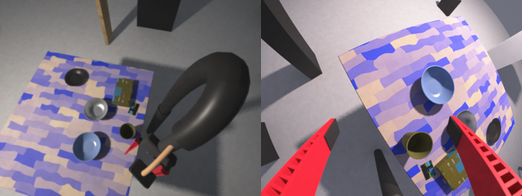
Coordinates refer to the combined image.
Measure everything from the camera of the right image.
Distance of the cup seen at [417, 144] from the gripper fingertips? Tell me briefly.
The distance from the fingertips to the cup seen at [417, 144] is 39 cm.
